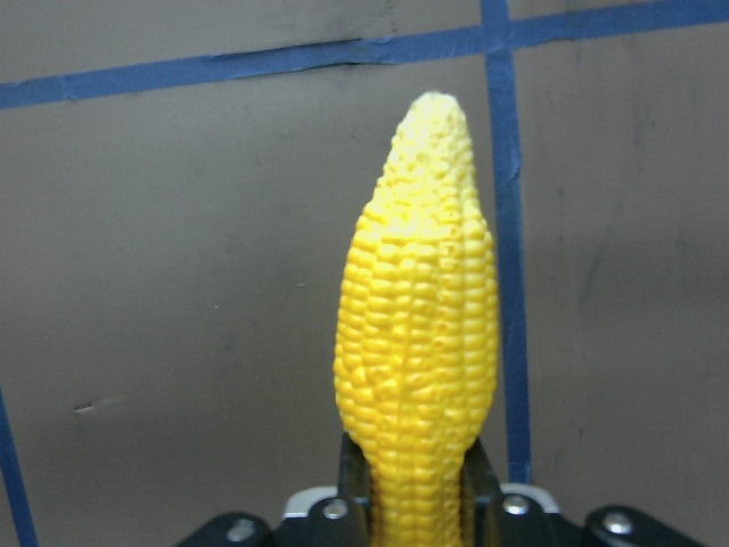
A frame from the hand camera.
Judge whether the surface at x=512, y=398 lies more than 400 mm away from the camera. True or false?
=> false
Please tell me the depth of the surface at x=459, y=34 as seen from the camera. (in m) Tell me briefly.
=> Relative to the camera, the surface at x=459, y=34 sits at a depth of 0.199 m.
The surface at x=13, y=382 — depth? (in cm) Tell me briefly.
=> The surface at x=13, y=382 has a depth from the camera of 24.2 cm.
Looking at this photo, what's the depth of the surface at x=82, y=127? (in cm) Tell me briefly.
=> The surface at x=82, y=127 has a depth from the camera of 21.7 cm.
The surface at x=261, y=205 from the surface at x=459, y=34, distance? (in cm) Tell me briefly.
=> As the crow flies, the surface at x=261, y=205 to the surface at x=459, y=34 is 10.2 cm.
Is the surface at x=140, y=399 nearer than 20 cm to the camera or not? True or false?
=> false
